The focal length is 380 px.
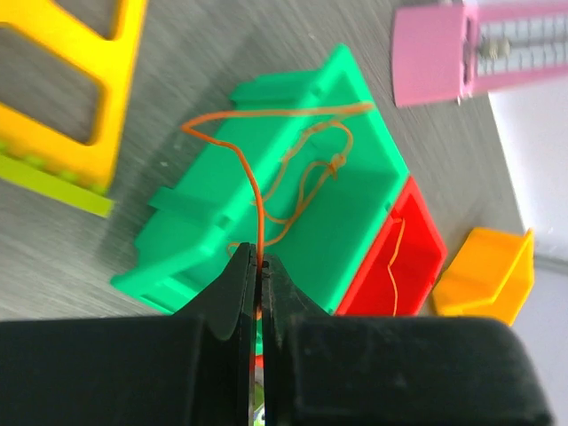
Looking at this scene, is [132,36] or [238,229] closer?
[132,36]

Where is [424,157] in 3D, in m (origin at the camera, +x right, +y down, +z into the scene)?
(0.169, -0.067, 0.469)

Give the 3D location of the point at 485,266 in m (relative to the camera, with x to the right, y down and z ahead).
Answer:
(0.281, 0.075, 0.546)

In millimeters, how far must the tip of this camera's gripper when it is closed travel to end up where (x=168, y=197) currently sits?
102

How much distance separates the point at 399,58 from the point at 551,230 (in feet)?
2.132

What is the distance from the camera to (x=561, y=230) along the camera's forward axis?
0.799 metres

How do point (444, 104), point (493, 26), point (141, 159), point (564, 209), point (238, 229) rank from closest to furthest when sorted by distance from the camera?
point (141, 159) < point (238, 229) < point (493, 26) < point (444, 104) < point (564, 209)

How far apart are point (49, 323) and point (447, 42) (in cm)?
39.6

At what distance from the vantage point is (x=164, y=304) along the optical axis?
0.715 feet

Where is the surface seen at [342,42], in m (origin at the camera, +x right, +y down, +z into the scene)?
(0.050, -0.148, 0.333)

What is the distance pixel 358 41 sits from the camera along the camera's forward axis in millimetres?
348

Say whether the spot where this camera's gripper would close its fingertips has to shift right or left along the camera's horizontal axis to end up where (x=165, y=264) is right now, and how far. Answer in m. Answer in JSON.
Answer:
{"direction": "left", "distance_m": 0.049}

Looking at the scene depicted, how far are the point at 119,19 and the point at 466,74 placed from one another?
1.002 ft

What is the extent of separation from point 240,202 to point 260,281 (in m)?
0.083

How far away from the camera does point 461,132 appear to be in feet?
1.729

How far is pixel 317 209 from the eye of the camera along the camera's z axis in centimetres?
31.1

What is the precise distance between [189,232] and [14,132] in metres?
0.091

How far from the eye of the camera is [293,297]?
9.6cm

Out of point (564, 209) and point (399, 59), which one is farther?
point (564, 209)

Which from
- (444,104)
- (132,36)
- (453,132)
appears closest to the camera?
(132,36)

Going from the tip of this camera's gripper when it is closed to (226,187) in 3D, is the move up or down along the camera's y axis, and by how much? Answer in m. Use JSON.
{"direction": "up", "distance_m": 0.032}

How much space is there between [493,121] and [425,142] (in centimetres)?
21.0

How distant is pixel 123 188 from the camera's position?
0.225 metres

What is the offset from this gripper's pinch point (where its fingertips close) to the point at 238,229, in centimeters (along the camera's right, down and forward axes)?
(-2.5, -0.6, 13.8)

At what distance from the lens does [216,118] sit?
259 millimetres

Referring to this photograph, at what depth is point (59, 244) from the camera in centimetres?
20.6

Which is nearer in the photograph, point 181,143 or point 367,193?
point 181,143
